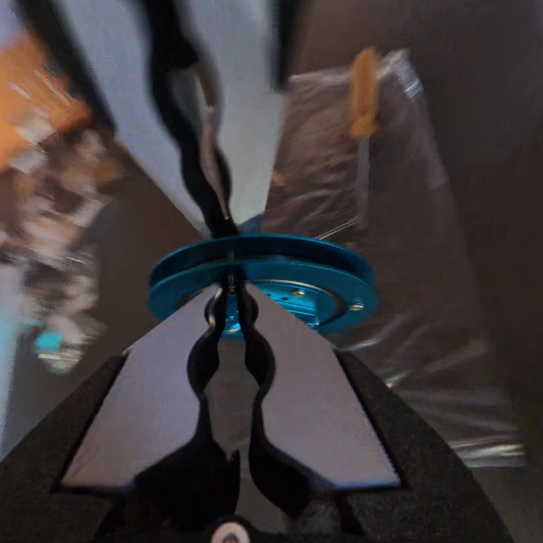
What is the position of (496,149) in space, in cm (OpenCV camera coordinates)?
(14.6, -7.6, 26.3)

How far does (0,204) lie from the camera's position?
372 millimetres

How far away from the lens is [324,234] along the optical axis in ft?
0.868

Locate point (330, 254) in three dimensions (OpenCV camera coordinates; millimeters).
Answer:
(22, -5, 145)

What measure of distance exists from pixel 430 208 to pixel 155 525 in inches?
9.96

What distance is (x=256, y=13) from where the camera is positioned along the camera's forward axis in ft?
0.352

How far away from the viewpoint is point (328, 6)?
35.3 centimetres

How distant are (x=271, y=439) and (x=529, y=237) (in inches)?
9.16

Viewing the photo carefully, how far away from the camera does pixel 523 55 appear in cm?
28.6

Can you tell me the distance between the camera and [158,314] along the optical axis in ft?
0.578

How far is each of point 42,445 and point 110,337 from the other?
0.235 m

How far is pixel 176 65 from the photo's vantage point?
143mm

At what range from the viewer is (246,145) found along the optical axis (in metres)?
0.127

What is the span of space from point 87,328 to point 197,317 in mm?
229

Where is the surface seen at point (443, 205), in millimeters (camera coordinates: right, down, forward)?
(112, -40, 255)

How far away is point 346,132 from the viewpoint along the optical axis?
0.296 m
